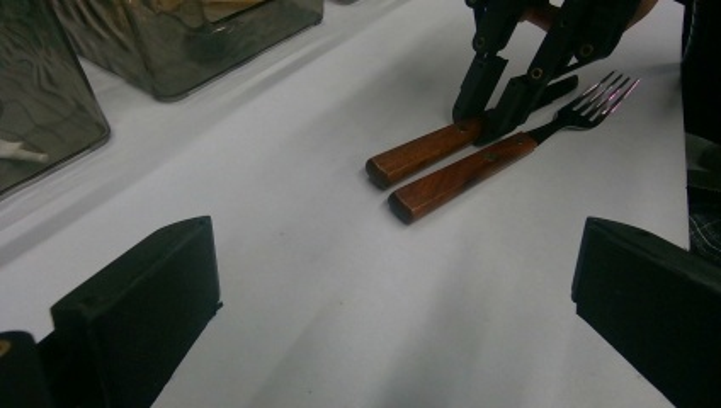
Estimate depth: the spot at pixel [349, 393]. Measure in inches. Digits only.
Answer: 4.7
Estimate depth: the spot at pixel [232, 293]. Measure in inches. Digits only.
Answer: 5.4
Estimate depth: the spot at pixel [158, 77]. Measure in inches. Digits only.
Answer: 7.5
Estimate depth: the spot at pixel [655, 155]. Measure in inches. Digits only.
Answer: 8.9
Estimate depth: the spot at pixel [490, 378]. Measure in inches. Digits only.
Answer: 5.0
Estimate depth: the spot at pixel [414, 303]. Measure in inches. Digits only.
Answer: 5.6
